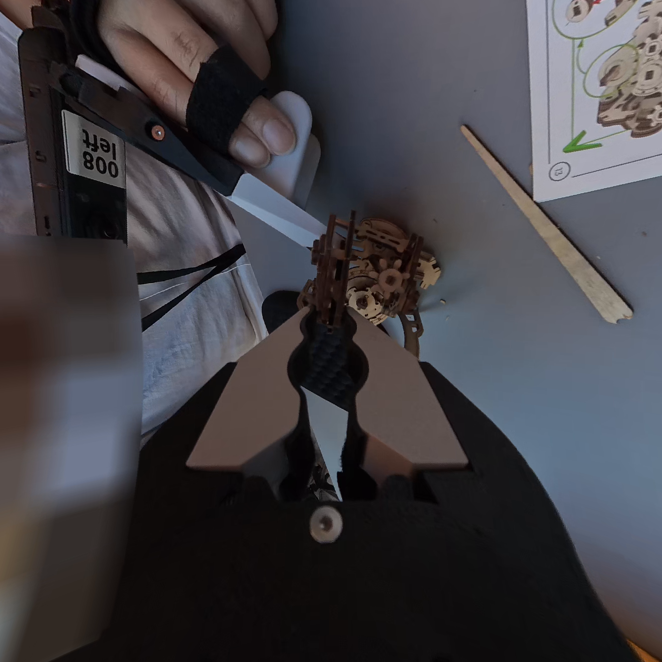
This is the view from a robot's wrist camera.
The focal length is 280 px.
depth to the point at x=449, y=239: 15.0 centimetres
the point at x=589, y=84 z distance from camera: 9.2 centimetres
the point at x=448, y=309 ↔ the point at x=625, y=476 distance: 12.2 centimetres
depth order the point at x=191, y=44 vs the point at x=353, y=96 - farther: The point at x=353, y=96
viewer distance to the point at x=624, y=585: 17.5 centimetres
measured depth of the point at x=448, y=309: 17.1 centimetres
